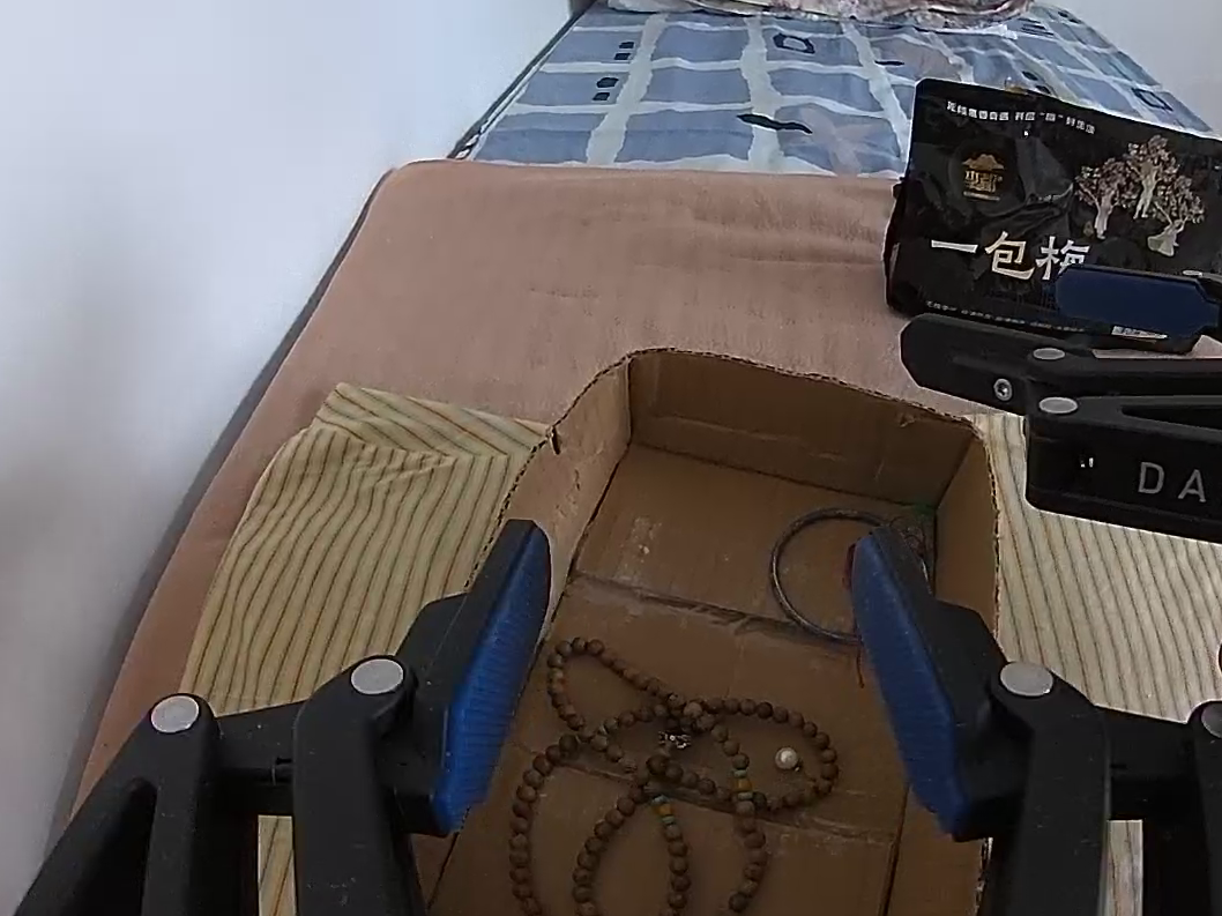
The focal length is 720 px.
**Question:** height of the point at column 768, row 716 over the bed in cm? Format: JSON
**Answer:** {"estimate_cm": 1.9}

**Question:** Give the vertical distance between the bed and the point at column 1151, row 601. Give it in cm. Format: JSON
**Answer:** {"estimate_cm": 1.7}

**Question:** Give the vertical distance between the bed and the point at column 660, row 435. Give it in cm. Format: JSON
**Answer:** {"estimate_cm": 2.2}

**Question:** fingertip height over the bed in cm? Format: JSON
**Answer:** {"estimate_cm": 16.9}

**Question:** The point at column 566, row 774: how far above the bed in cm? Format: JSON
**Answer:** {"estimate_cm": 1.8}

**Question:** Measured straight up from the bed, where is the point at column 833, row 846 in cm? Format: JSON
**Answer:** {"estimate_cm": 1.8}

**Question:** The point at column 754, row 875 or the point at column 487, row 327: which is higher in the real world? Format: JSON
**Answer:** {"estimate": "point at column 754, row 875"}

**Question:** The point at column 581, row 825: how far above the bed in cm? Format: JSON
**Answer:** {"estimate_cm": 1.8}

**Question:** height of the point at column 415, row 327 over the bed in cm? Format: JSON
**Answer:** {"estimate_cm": 0.0}

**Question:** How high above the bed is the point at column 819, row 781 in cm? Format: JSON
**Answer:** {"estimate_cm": 2.0}

